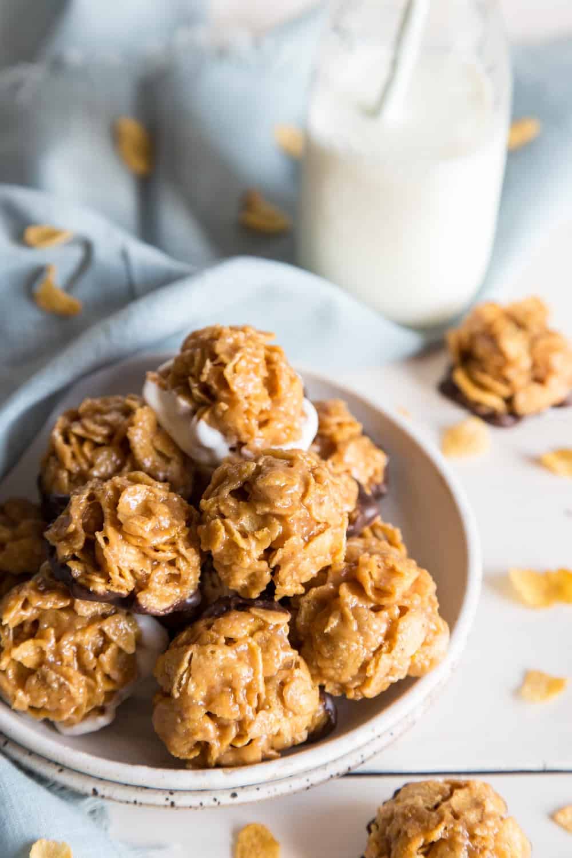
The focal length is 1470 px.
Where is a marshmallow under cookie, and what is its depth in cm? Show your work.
Location: (206, 434)
Endpoints: (146, 401), (310, 443)
Size in pixels = sqrt((310 - 146)^2 + (443 - 401)^2) = 169 px
True size: about 4.9 cm
Depth = focal length * true size / size in pixels = 1470 * 4.9 / 169 = 42.6 cm
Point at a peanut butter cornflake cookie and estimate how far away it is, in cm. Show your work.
Location: (237, 689)
Endpoints: (158, 734), (298, 655)
Size in pixels = sqrt((298 - 158)^2 + (734 - 655)^2) = 161 px
True size: about 4.2 cm
Depth = focal length * true size / size in pixels = 1470 * 4.2 / 161 = 38.3 cm
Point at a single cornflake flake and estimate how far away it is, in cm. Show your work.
Location: (134, 145)
Endpoints: (122, 116), (147, 175)
Size in pixels = sqrt((147 - 122)^2 + (175 - 116)^2) = 64 px
True size: about 2.7 cm
Depth = focal length * true size / size in pixels = 1470 * 2.7 / 64 = 62.0 cm
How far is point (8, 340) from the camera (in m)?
0.522
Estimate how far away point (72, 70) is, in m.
0.613
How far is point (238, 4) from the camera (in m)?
0.739
